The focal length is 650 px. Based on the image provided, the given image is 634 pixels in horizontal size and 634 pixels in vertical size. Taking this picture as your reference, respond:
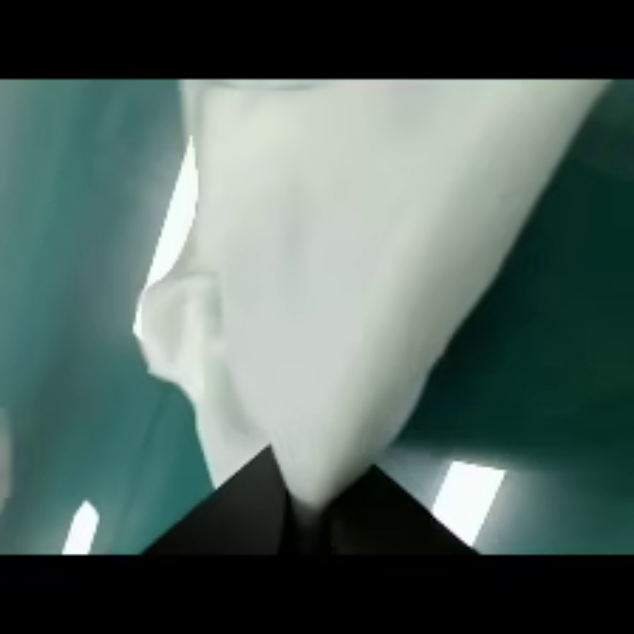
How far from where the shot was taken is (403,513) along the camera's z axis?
0.390ft

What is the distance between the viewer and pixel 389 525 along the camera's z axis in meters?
0.115

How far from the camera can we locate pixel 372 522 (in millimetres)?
118

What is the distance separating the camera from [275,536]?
4.39 inches

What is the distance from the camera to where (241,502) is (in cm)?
12.3

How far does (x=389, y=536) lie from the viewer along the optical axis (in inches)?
4.37

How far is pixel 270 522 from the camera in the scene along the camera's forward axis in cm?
11.6

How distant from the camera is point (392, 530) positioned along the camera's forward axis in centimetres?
11.3

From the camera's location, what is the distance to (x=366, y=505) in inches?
4.92
